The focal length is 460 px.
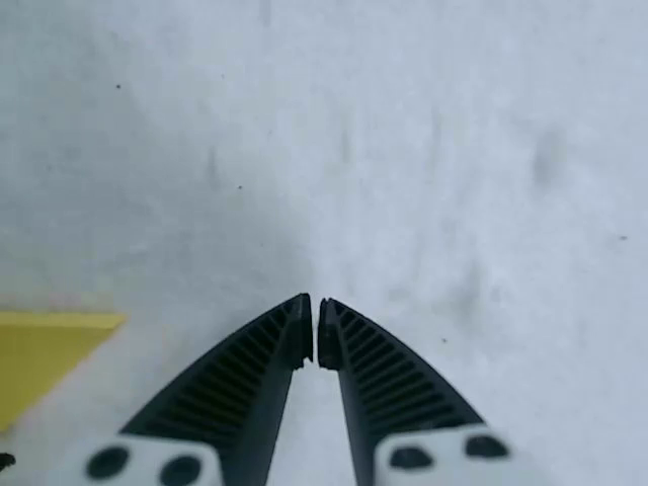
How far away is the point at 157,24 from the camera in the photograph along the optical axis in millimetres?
121

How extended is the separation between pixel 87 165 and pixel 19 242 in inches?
1.12

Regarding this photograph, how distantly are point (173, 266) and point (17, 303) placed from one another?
44 millimetres

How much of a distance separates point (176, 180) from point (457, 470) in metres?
0.099

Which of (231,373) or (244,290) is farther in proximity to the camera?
(244,290)

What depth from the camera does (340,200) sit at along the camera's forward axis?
0.431ft

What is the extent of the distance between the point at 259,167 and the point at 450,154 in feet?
0.180

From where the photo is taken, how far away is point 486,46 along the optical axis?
0.129 metres

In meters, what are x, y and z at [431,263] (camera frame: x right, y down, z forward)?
(0.029, 0.006, 0.136)

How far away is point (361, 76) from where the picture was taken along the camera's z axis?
0.417ft

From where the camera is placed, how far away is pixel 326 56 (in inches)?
4.94

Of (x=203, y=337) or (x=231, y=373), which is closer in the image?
(x=231, y=373)

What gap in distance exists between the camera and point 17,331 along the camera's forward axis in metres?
0.128

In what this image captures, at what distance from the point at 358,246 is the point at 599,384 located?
91 mm

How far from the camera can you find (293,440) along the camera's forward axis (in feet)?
0.461

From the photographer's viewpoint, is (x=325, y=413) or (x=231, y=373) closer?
(x=231, y=373)

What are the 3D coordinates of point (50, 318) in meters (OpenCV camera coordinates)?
(-0.080, 0.021, 0.129)

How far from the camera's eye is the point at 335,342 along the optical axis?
112 mm

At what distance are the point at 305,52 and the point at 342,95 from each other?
0.015 meters

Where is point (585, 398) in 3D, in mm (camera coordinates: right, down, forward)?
(80, 50, 147)

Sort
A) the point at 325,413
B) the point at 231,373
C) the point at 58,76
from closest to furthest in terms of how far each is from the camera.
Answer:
the point at 231,373 → the point at 58,76 → the point at 325,413

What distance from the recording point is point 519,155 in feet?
0.440

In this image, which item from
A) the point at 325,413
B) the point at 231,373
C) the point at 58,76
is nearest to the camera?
the point at 231,373
